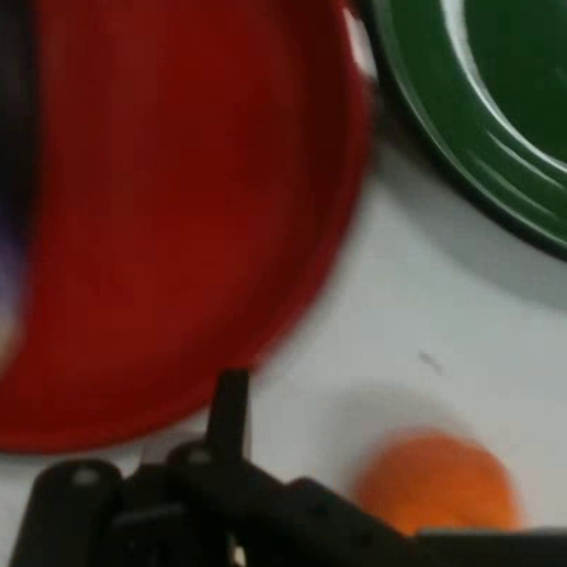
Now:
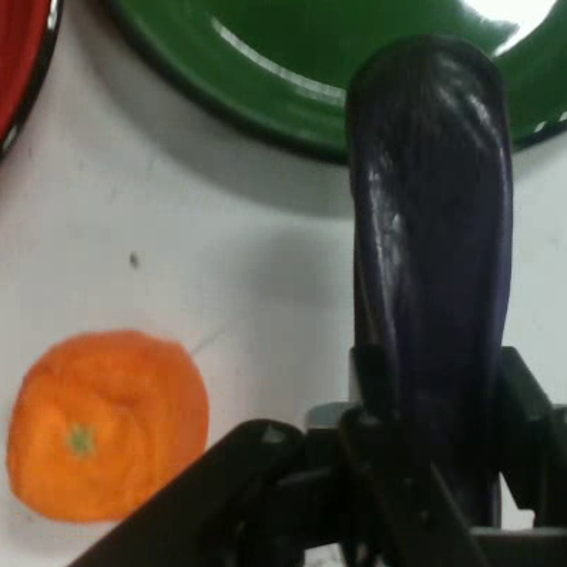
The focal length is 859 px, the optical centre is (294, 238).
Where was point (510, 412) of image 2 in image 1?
on the gripper
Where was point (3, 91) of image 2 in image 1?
[326, 214]
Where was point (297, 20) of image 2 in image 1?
out of view
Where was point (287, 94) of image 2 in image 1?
out of view
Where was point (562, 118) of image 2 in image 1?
out of view
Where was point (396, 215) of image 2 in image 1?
out of view
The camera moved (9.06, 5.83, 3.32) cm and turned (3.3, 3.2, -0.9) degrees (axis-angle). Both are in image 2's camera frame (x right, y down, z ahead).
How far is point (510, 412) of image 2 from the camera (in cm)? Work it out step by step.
In image 1: it moves with the camera, so can't triangulate
Estimated depth ≈ 15.7 cm
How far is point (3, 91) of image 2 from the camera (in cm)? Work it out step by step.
In image 1: (326, 214)
Lens distortion: small
Without the rotation = (326, 214) rotated by (-3.3, -3.2, 0.9) degrees = (278, 264)
Disparity in x = 278 - 3 = 275 px
Pixels from centre = 278 - 294 = -16 px
Depth = (focal length * move right - pixels from centre * move ahead) / disparity = (859 * 9.06 - (-16) * 3.32) / 275 = (7782.54 - (-53.12)) / 275 = 7835.66 / 275 = 28.5 cm
